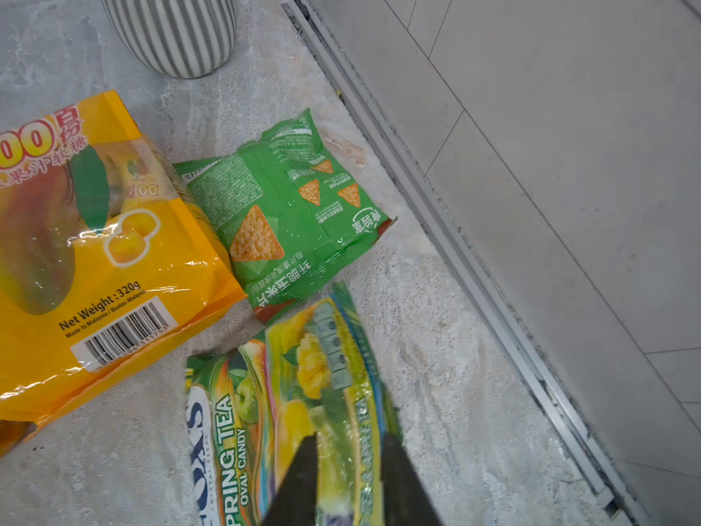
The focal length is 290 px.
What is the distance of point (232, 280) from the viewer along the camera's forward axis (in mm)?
195

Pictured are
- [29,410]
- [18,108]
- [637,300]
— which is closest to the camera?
[29,410]

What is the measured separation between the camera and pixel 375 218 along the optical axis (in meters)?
0.239

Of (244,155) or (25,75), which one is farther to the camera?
(25,75)

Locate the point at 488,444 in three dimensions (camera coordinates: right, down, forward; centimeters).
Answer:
(11.2, 13.8, 23.0)

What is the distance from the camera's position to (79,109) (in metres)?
0.190

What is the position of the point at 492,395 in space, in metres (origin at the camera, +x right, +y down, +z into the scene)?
(0.120, 0.106, 0.244)

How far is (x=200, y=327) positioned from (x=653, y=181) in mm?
296

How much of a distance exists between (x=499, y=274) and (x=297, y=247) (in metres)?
0.219

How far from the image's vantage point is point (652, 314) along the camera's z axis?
0.205 metres

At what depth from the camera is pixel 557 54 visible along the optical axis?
19.8 cm

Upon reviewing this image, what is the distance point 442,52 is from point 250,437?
31.5 centimetres

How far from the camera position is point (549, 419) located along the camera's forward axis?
25.4cm

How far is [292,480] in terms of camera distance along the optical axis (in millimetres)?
71

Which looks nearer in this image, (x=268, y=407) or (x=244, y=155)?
(x=268, y=407)

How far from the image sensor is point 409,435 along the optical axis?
219mm

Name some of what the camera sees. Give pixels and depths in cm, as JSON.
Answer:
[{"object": "yellow-orange packet", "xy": [58, 255], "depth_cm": 16.0}, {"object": "yellow-green packet", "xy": [262, 410], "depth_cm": 15.7}]

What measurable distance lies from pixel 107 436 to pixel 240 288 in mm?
124
